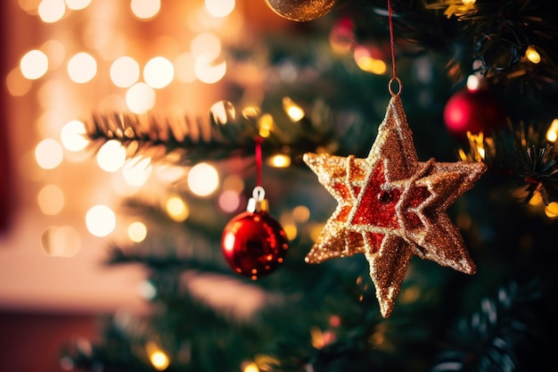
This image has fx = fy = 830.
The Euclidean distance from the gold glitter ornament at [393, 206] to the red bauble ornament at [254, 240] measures 9.1cm.
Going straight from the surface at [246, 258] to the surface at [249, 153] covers 6.7cm.
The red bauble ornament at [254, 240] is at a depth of 49.1cm.
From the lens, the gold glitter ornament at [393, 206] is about 44.3cm away.
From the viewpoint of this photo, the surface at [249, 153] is 51.6cm away.
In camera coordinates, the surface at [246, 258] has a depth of 49.1cm.
